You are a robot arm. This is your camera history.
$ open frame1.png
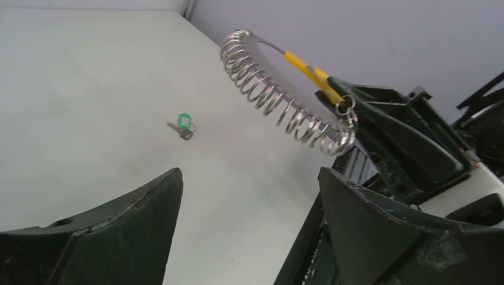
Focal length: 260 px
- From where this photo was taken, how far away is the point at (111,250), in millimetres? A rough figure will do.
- Roughly 75 millimetres.
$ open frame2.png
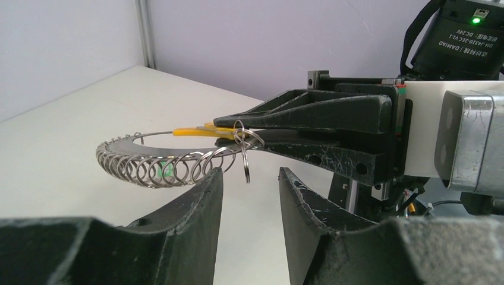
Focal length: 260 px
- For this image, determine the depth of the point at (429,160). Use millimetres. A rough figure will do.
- Roughly 148 millimetres.
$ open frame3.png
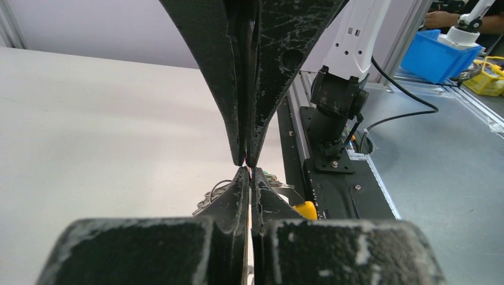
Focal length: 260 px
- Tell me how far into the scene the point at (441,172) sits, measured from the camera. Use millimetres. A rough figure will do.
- Roughly 476 millimetres.
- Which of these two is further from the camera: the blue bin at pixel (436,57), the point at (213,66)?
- The blue bin at pixel (436,57).
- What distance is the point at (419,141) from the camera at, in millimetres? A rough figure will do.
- Roughly 548 millimetres.
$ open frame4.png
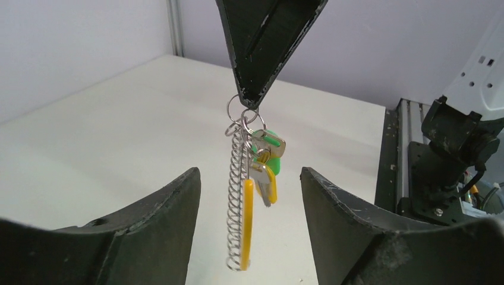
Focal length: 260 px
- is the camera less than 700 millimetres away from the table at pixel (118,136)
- Yes.
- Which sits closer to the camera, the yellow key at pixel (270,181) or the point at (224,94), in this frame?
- The yellow key at pixel (270,181).
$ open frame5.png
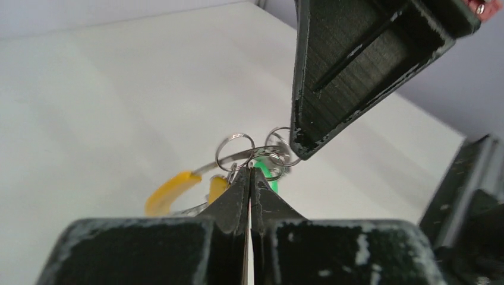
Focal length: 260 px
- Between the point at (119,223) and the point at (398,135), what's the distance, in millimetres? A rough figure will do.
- Roughly 574 millimetres.
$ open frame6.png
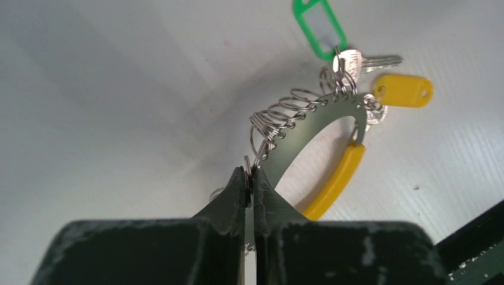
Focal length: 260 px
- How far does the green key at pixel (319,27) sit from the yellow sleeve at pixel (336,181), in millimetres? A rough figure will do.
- Roughly 112 millimetres.
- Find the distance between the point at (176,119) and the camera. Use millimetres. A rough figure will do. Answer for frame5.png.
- Roughly 418 millimetres.
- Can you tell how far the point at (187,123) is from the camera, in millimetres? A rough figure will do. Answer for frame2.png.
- Roughly 626 millimetres.
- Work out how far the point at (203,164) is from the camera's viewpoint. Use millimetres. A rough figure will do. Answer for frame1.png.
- Roughly 464 millimetres.
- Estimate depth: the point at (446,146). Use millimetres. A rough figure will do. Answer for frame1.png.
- Roughly 206 millimetres.
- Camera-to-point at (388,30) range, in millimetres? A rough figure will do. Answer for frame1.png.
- Roughly 649 millimetres.
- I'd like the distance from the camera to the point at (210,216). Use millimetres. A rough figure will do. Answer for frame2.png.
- Roughly 100 millimetres.
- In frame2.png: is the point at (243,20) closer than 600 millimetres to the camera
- No.
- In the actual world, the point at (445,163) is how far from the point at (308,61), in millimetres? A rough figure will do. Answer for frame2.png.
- Roughly 634 millimetres.
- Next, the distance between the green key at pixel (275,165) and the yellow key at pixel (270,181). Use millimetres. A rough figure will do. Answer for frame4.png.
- Roughly 11 millimetres.
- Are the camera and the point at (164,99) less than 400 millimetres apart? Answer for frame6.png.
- Yes.
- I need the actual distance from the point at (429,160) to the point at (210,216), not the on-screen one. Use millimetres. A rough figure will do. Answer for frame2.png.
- Roughly 130 millimetres.
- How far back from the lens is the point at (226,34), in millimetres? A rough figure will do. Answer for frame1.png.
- Roughly 862 millimetres.
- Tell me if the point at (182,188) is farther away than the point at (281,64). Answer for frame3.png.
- Yes.
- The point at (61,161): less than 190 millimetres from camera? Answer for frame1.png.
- No.
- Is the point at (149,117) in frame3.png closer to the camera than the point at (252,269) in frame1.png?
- No.
